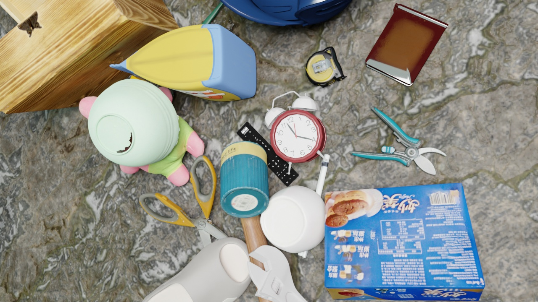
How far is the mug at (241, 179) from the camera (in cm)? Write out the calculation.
Edges: (243, 140), (244, 218)
Actual span across the view ~ 13.2 cm
Span in the image = sqrt((244 - 243)**2 + (218 - 140)**2) = 78 px
Focal length ~ 390 px
Depth = focal length * actual span / span in the image = 390 * 13.2 / 78 = 66.0 cm
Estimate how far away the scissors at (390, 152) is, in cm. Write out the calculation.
Edges: (350, 152), (445, 155)
Actual span across the view ~ 15.7 cm
Span in the image = sqrt((445 - 350)**2 + (155 - 152)**2) = 95 px
Depth = focal length * actual span / span in the image = 390 * 15.7 / 95 = 64.5 cm
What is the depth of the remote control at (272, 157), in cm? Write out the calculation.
Edges: (241, 127), (293, 181)
Actual span across the view ~ 13.7 cm
Span in the image = sqrt((293 - 241)**2 + (181 - 127)**2) = 75 px
Depth = focal length * actual span / span in the image = 390 * 13.7 / 75 = 71.2 cm
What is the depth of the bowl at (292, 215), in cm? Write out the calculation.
Edges: (293, 185), (293, 253)
Actual span across the view ~ 11.4 cm
Span in the image = 253 - 185 = 68 px
Depth = focal length * actual span / span in the image = 390 * 11.4 / 68 = 65.4 cm
